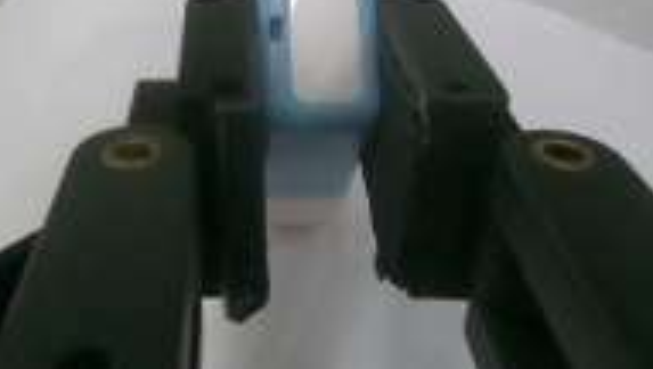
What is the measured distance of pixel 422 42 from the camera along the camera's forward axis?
0.095 metres

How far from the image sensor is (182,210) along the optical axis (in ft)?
0.230

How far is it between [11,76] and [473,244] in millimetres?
91

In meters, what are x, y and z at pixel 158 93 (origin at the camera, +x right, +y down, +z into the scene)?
(-0.021, -0.011, 0.091)

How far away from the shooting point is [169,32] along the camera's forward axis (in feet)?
0.459

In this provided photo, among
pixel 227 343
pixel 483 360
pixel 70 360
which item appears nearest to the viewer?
pixel 70 360

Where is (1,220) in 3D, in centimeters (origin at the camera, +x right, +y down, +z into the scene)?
(-5.7, 0.6, 12.5)

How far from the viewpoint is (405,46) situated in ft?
0.311

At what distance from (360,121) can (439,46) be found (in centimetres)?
1.4

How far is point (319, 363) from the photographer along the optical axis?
12.6 cm

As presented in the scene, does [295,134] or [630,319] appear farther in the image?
[295,134]

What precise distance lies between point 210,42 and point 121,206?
0.033 meters

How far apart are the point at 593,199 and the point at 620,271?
0.035ft

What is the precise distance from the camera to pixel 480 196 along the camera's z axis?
8.9cm

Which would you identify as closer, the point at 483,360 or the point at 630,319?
the point at 630,319

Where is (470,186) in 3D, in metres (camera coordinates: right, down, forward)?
(0.016, 0.000, 0.089)

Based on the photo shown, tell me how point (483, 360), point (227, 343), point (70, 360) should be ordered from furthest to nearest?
point (227, 343) → point (483, 360) → point (70, 360)

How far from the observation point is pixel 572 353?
68mm

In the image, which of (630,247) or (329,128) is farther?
(329,128)

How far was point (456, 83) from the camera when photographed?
8.7cm

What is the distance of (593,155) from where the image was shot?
0.082 m

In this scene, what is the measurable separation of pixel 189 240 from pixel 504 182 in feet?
0.112

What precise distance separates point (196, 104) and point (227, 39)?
0.051 ft
